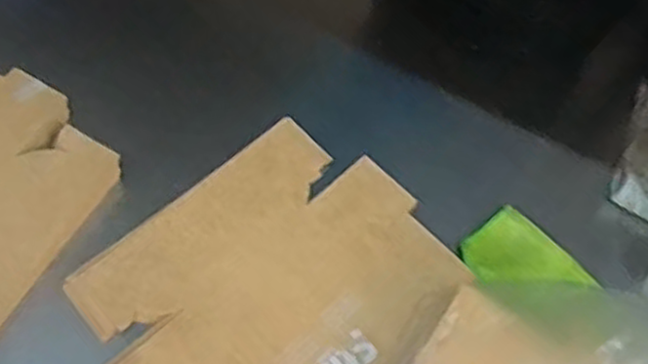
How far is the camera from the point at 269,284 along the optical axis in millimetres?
516

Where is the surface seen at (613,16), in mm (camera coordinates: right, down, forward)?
(259, -153, 708)

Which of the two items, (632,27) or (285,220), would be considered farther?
(632,27)

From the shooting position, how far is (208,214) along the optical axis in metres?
0.529

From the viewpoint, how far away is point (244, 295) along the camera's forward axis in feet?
1.671

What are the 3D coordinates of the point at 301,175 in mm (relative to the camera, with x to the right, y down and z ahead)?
(-18, -6, 557)

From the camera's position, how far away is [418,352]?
476 millimetres

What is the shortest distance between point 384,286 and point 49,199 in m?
0.238

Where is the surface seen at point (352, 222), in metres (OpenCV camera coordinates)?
(0.018, 0.028, 0.544)

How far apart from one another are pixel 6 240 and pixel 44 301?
2.63 inches

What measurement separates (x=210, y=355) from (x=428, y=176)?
37.1 cm

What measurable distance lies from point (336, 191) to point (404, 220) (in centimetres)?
5.2

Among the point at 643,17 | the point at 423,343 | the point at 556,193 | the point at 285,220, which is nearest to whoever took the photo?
the point at 423,343

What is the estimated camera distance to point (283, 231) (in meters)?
0.535

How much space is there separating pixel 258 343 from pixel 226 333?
2.1cm

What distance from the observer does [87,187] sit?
1.679ft

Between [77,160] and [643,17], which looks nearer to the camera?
[77,160]

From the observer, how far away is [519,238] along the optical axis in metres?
0.560

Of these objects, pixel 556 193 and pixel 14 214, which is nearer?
pixel 14 214

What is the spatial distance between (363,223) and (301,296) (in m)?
0.071

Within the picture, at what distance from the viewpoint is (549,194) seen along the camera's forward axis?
77.3 centimetres

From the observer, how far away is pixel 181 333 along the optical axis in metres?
0.488

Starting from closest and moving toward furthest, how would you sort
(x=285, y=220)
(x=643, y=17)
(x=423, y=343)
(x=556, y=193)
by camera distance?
1. (x=423, y=343)
2. (x=285, y=220)
3. (x=643, y=17)
4. (x=556, y=193)
